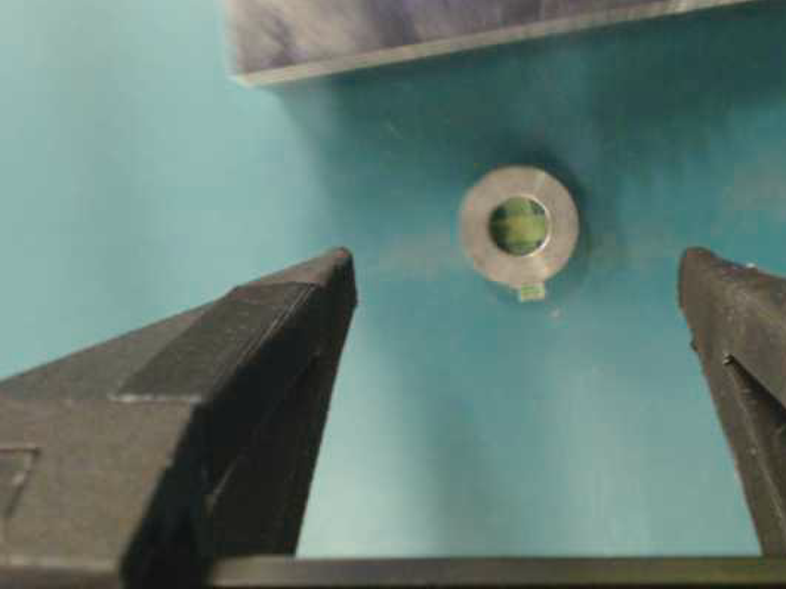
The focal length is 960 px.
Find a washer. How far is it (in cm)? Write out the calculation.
Location: (518, 222)
Endpoints: (476, 185), (560, 269)
Size in pixels = sqrt((560 - 476)^2 + (269 - 185)^2) = 119 px
Actual size: about 2.3 cm
Distance from the camera = focal length * actual size / size in pixels = 960 * 2.3 / 119 = 18.6 cm
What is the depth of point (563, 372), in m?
0.19
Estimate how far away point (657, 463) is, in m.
0.19
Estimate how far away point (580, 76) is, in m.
0.19
